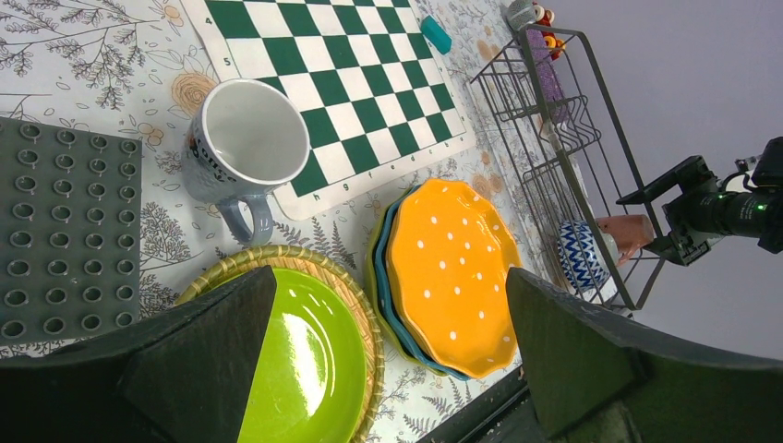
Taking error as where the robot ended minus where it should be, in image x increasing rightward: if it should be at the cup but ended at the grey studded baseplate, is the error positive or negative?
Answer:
Negative
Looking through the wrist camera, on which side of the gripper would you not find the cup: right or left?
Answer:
Right
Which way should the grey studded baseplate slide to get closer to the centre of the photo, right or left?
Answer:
Right
